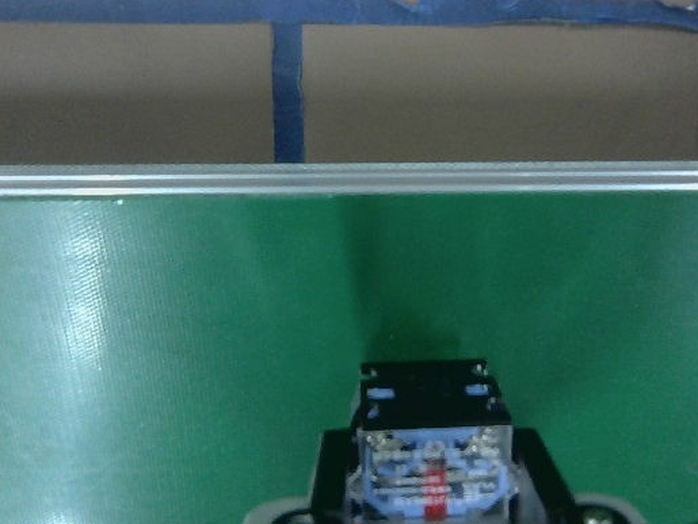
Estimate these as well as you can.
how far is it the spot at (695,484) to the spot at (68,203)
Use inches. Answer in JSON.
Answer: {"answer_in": 7.4}
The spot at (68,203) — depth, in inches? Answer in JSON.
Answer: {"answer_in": 5.9}
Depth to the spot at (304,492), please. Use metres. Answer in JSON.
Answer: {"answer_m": 0.181}
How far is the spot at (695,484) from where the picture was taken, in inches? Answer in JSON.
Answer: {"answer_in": 7.1}
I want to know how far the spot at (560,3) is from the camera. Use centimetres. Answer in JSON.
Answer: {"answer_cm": 19.6}
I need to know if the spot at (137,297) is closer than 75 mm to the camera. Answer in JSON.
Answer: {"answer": false}
